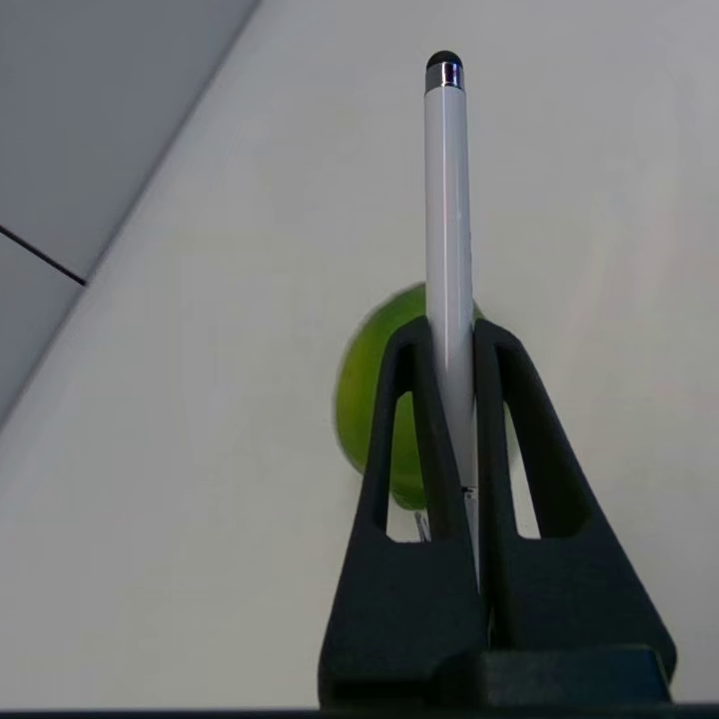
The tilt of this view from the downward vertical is 30°.
